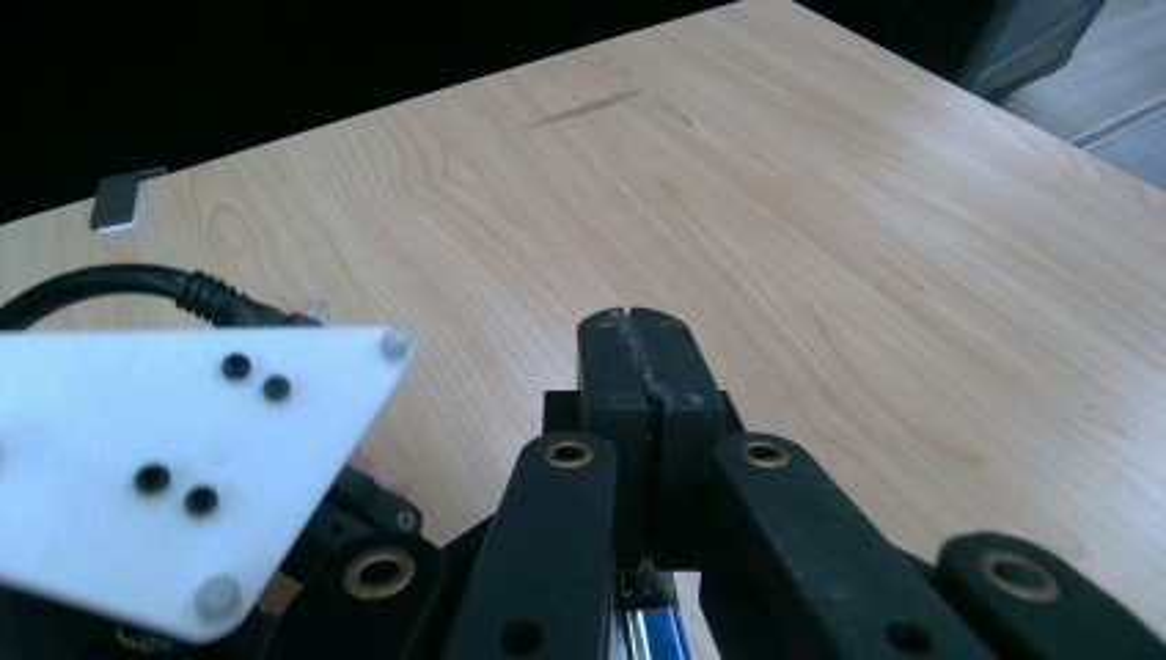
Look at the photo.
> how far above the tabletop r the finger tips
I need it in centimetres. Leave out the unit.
12.9
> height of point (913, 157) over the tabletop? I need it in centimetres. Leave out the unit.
0.0
